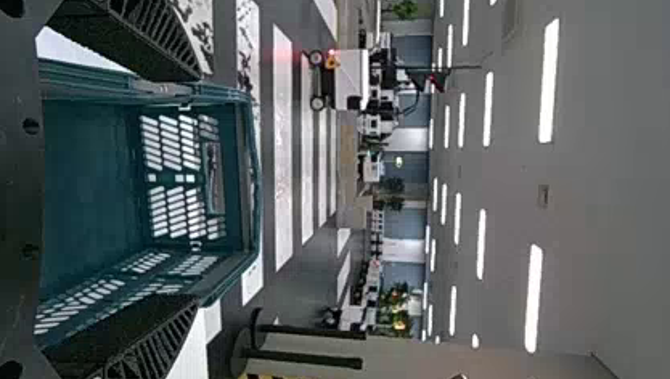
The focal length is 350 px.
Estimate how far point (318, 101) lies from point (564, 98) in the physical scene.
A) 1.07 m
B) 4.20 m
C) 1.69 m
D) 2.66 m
D
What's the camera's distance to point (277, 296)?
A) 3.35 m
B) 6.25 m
A
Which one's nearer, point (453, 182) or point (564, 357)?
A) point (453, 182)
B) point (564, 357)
B
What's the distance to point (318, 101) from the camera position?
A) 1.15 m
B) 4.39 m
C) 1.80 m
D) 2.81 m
B
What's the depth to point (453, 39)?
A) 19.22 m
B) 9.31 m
B
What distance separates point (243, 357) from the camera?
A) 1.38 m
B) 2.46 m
B
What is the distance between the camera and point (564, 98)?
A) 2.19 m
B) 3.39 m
B
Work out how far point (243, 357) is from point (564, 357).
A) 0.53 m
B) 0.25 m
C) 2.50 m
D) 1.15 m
C
